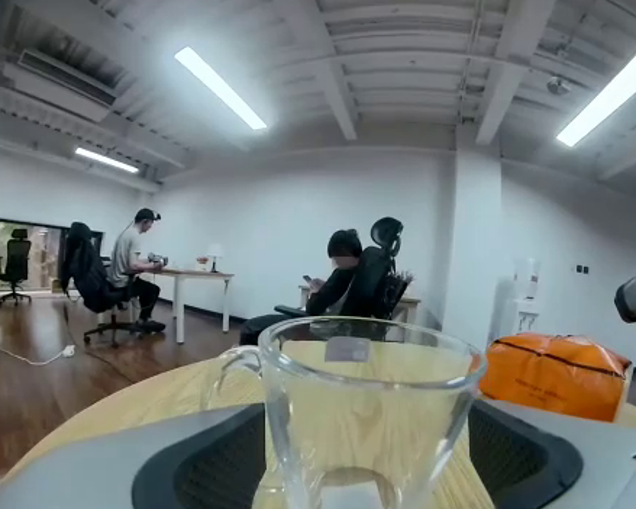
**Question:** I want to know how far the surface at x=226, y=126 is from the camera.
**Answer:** Close to 2.97 meters.

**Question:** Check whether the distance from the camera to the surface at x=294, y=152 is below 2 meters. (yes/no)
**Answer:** no

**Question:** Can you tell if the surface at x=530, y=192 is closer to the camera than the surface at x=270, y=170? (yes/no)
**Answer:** yes

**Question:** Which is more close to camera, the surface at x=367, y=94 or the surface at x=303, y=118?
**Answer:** That's the surface at x=367, y=94.

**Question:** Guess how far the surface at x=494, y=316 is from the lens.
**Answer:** Approximately 1.93 meters.

